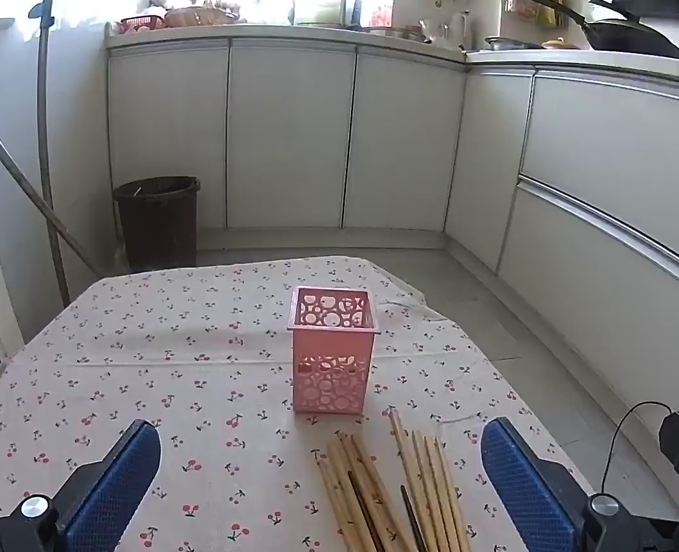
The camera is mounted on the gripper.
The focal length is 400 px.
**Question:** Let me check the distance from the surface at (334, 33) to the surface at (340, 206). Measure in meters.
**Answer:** About 0.605 meters

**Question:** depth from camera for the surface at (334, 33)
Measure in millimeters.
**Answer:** About 1095 millimeters

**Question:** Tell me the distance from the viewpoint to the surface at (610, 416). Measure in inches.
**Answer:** About 28.4 inches

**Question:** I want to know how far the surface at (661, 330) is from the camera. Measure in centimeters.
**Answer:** About 57.5 centimeters

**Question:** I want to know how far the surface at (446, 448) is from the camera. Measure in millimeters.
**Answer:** About 337 millimeters

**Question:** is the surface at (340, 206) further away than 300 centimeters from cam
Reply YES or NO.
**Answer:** NO

